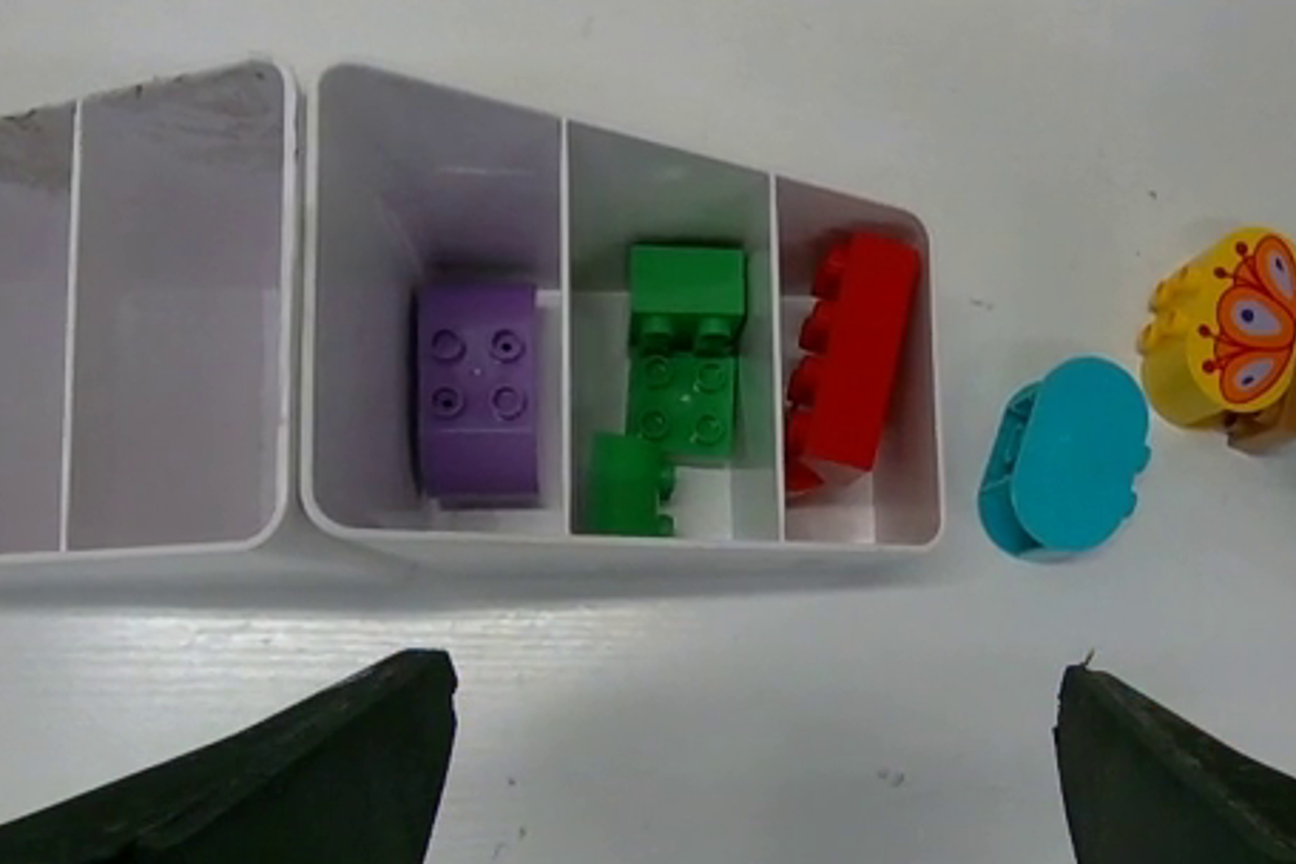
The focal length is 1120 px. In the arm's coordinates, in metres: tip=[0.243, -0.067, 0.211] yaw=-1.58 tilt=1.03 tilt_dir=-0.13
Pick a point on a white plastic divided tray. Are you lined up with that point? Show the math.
White plastic divided tray: at (95, 274)
Spot straight below the gripper: (653, 700)
Gap right in the picture ≈ -0.122 m
Gap up in the picture ≈ 0.084 m
Picture right, in the arm's axes = (cos(yaw), sin(yaw)) = (cos(-1.58), sin(-1.58)) = (-0.009, -1.000)
Picture up, in the arm's axes = (-sin(yaw), cos(yaw)) = (1.000, -0.009)
Move = gap right × picture right + gap up × picture up = -0.122 × (-0.009, -1.000) + 0.084 × (1.000, -0.009) = (0.085, 0.121) m
New position = tip + move = (0.243, -0.067) + (0.085, 0.121) = (0.328, 0.054) m
Length of the move = √(0.085² + 0.121²) = 0.148 m
Lined up (within 0.02 m)? 0.148 ≥ 0.02, so no
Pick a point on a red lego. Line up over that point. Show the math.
Red lego: at (839, 387)
Spot straight below the gripper: (653, 700)
Gap right in the picture ≈ 0.043 m
Gap up in the picture ≈ 0.081 m
Picture right, in the arm's axes = (cos(yaw), sin(yaw)) = (cos(-1.58), sin(-1.58)) = (-0.009, -1.000)
Picture up, in the arm's axes = (-sin(yaw), cos(yaw)) = (1.000, -0.009)
Move = gap right × picture right + gap up × picture up = 0.043 × (-0.009, -1.000) + 0.081 × (1.000, -0.009) = (0.081, -0.044) m
New position = tip + move = (0.243, -0.067) + (0.081, -0.044) = (0.324, -0.111) m
Length of the move = √(0.081² + (-0.044)²) = 0.092 m
Lined up to begin with (within 0.02 m)? 0.092 ≥ 0.02, so no
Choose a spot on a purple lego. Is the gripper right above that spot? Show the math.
Purple lego: at (473, 331)
Spot straight below the gripper: (653, 700)
Gap right in the picture ≈ -0.054 m
Gap up in the picture ≈ 0.100 m
Picture right, in the arm's axes = (cos(yaw), sin(yaw)) = (cos(-1.58), sin(-1.58)) = (-0.009, -1.000)
Picture up, in the arm's axes = (-sin(yaw), cos(yaw)) = (1.000, -0.009)
Move = gap right × picture right + gap up × picture up = -0.054 × (-0.009, -1.000) + 0.100 × (1.000, -0.009) = (0.100, 0.053) m
New position = tip + move = (0.243, -0.067) + (0.100, 0.053) = (0.343, -0.014) m
Length of the move = √(0.100² + 0.053²) = 0.113 m
Lined up (within 0.02 m)? 0.113 ≥ 0.02, so no
